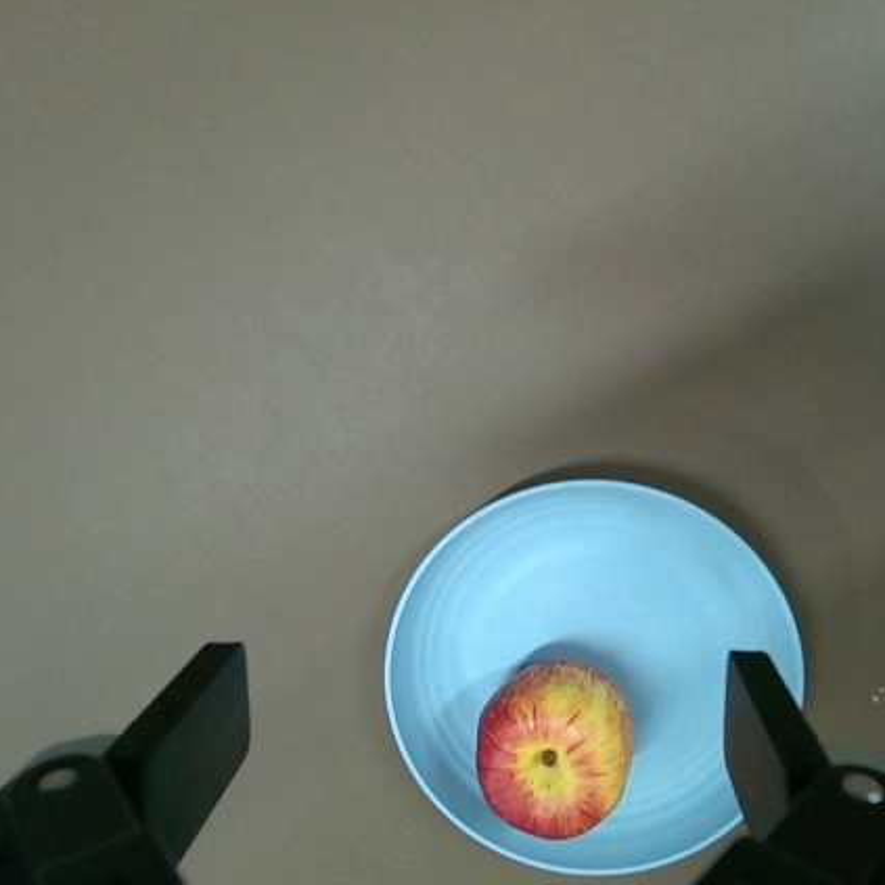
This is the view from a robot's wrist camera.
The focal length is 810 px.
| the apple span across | 67 mm |
